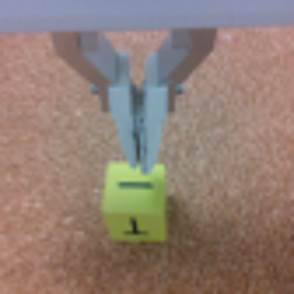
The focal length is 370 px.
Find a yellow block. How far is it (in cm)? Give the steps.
Location: (134, 204)
Opposite edges: (134, 169), (134, 239)
Size in the image = 239 - 169 = 70 px
Physical size ≈ 4.2 cm
Distance from the camera = focal length × physical size / size in the image = 370 × 4.2 / 70 = 22.2 cm
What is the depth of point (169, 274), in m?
0.213
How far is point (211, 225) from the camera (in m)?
0.230
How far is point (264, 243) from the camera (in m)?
0.221
